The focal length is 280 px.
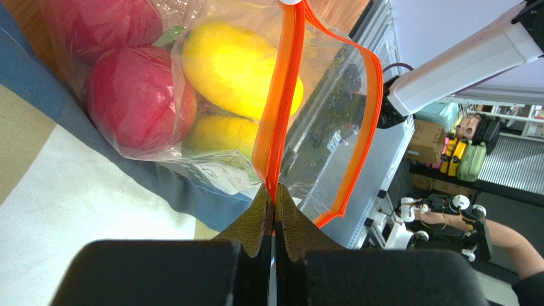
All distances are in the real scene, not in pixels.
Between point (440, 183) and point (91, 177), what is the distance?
4.435 meters

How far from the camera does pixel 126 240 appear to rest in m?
0.034

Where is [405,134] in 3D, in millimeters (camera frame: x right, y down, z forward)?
(477, -78, 1009)

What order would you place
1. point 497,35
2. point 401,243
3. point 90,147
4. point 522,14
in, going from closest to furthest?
point 90,147 → point 522,14 → point 497,35 → point 401,243

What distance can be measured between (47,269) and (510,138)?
466.5 centimetres

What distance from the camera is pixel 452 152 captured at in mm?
3650

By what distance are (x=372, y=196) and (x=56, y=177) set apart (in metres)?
0.877

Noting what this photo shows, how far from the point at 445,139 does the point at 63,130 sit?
4.132m

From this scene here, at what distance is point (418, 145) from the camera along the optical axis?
3.499m

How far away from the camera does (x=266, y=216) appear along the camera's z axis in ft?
0.322

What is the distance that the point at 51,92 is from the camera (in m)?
0.154

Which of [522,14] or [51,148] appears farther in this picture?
[522,14]

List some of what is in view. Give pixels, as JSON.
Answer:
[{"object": "zipper", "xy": [281, 95]}]

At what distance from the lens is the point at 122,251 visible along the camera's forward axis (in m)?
0.032

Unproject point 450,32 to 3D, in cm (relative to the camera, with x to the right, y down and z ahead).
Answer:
(42.1, -29.6, 65.9)

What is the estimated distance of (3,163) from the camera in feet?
0.418

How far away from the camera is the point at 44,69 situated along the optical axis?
0.530ft

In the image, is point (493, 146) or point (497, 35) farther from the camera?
point (493, 146)
